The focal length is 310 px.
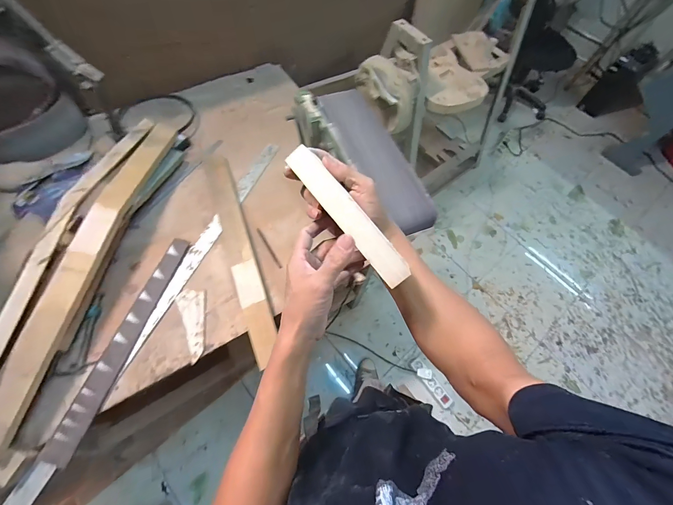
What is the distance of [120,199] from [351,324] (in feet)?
3.326

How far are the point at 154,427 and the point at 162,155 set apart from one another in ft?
3.400

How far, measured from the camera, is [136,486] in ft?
3.614

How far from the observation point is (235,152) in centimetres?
98.2

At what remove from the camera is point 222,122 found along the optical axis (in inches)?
40.51

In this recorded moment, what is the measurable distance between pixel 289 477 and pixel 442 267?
1.453m

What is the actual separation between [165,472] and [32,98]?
132.9 centimetres

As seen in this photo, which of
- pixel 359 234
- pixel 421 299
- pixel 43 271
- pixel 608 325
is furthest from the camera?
pixel 608 325

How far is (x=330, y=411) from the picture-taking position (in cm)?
54.9

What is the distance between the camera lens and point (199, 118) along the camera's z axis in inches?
39.45

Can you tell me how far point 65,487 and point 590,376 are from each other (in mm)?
2161

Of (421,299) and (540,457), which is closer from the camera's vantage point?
(540,457)

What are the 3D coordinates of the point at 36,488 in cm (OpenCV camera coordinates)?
(-54.2, 42.7, 55.3)

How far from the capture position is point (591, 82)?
2098 mm

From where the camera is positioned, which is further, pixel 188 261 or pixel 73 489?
pixel 73 489

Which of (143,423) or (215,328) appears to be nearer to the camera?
(215,328)

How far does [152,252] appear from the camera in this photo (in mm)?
779

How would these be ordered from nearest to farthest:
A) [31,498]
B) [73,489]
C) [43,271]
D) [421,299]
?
[421,299], [31,498], [43,271], [73,489]

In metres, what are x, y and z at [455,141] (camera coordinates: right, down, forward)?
(0.705, -0.658, 1.815)

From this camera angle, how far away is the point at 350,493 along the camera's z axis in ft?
0.929

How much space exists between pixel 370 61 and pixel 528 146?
1.458 meters

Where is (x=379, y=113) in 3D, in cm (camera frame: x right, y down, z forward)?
(15.1, -48.7, 107.1)

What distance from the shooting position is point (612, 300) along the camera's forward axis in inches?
63.32
